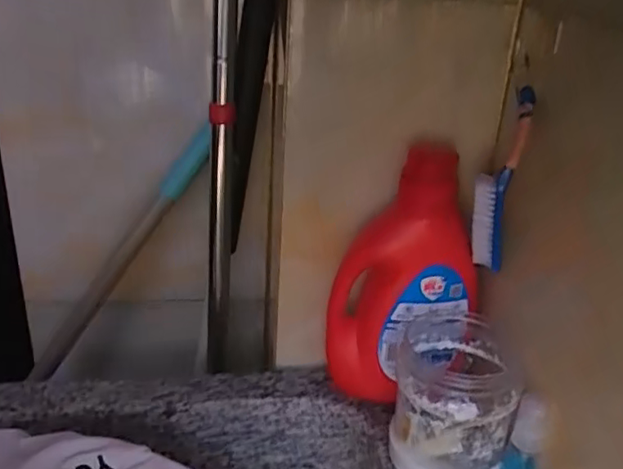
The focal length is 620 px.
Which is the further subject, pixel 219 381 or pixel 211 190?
pixel 211 190

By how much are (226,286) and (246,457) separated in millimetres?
243

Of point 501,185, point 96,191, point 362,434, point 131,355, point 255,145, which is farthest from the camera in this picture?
point 96,191

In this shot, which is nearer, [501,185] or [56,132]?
[501,185]

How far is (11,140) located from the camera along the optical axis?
37.03 inches

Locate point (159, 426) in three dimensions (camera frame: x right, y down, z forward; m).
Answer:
(-0.148, 0.186, 0.599)

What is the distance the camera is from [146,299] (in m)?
0.810

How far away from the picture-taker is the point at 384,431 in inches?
21.93

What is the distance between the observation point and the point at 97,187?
921 millimetres

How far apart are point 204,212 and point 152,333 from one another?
17.6 centimetres

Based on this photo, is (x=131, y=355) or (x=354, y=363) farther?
(x=131, y=355)

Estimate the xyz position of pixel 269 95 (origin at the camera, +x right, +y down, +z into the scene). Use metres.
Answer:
(-0.049, -0.160, 0.713)

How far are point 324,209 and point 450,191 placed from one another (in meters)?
0.193

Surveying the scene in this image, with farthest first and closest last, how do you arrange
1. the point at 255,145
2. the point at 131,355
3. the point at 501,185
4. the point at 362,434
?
the point at 131,355 > the point at 255,145 > the point at 362,434 > the point at 501,185

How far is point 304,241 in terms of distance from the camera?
0.734 metres

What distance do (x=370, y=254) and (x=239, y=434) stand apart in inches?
8.87

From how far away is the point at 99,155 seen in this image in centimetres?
103.0

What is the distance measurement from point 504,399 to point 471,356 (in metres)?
0.075

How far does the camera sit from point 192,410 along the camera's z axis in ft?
1.953

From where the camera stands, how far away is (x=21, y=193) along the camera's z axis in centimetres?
100.0

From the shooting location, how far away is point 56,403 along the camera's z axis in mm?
587

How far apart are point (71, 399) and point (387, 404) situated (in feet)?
0.990

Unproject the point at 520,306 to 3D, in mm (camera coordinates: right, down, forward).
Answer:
(192, 66, 569)
